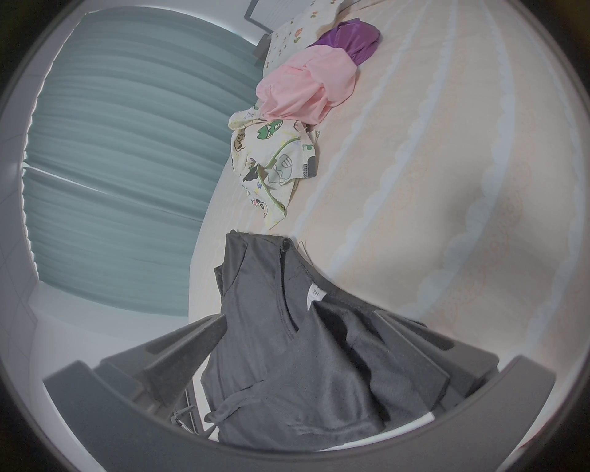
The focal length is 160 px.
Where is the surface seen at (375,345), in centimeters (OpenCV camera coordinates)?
(5.7, 7.7, 9.1)

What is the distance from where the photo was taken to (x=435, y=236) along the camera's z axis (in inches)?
3.45

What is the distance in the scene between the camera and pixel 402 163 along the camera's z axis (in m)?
0.116

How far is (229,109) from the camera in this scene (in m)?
1.113

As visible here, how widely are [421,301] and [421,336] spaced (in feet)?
0.152

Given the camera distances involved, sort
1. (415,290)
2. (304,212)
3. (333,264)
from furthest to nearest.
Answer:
(304,212) → (333,264) → (415,290)

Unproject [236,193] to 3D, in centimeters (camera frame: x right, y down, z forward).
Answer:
(-18.9, -14.0, 49.3)

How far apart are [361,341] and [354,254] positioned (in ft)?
0.234

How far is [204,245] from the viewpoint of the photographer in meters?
0.837

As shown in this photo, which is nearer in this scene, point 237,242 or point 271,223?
point 271,223

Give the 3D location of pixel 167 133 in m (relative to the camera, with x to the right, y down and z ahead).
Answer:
(-1.065, -0.858, 0.969)

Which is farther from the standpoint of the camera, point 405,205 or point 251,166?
point 251,166

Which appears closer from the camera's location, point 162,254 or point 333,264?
point 333,264

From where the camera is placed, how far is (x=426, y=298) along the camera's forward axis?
83 mm

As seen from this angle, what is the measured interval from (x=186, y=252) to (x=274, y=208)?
1842 millimetres

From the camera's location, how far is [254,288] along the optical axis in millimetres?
243

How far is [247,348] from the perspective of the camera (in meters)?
0.220

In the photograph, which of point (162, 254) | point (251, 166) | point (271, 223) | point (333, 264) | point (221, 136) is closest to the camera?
point (333, 264)

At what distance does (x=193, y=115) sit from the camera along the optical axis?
0.996m

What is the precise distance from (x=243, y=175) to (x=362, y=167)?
0.222 meters

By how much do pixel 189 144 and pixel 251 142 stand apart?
1.369m

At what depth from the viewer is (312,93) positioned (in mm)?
189

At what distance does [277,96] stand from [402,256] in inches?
11.40
